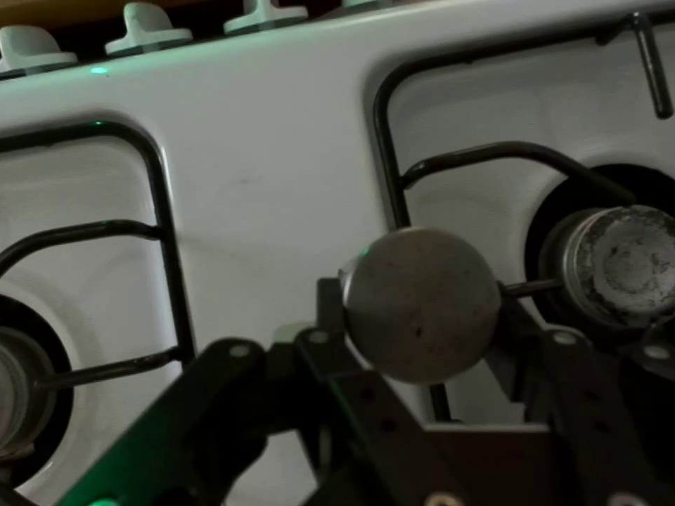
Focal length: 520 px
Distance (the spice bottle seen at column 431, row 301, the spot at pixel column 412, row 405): 0.11 m
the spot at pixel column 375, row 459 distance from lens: 0.08 m
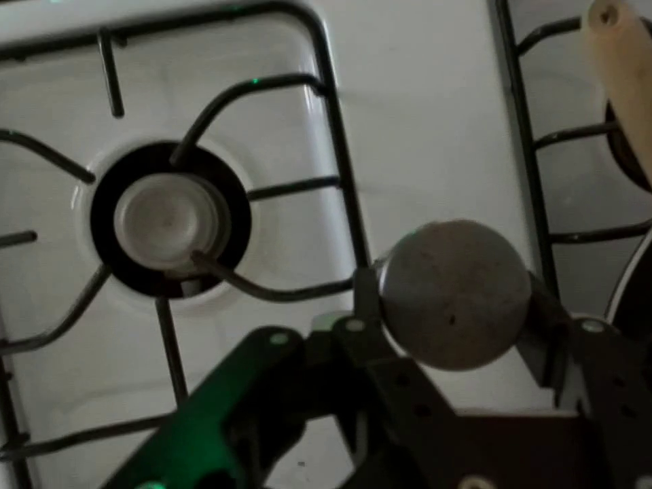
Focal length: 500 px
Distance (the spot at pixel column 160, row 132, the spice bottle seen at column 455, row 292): 0.24 m
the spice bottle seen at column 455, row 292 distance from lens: 0.14 m
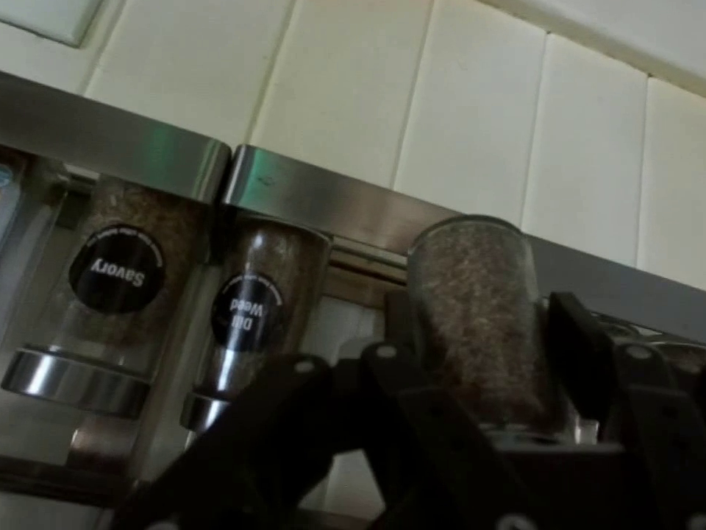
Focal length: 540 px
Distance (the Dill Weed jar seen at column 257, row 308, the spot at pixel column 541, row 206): 0.20 m
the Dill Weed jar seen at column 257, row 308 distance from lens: 0.22 m
